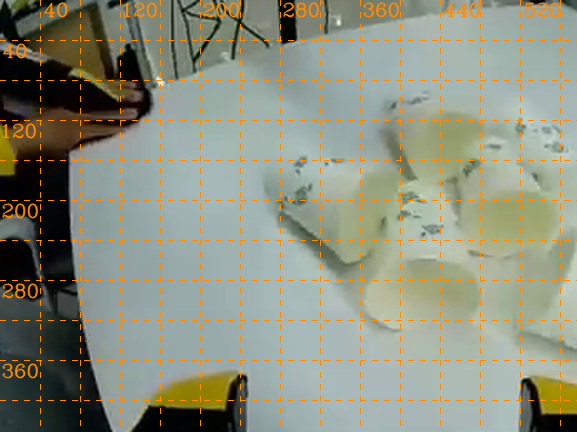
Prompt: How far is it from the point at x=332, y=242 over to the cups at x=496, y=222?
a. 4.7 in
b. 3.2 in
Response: a

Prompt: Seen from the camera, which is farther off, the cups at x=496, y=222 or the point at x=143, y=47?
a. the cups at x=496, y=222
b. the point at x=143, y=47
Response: b

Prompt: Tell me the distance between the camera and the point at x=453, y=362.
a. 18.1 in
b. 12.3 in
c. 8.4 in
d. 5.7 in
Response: c

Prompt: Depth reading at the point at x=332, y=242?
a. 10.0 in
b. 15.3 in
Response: a

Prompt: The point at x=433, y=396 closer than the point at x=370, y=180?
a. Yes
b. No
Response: a

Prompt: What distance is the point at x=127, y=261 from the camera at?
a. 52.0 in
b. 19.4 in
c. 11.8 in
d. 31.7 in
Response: c

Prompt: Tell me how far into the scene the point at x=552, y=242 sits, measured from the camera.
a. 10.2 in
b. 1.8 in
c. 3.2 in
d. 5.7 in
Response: a

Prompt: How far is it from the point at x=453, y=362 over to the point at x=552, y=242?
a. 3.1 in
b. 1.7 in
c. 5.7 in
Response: c

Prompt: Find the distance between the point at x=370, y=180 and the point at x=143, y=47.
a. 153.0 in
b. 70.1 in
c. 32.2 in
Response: b

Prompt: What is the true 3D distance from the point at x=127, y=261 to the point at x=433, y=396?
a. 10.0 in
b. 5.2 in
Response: a

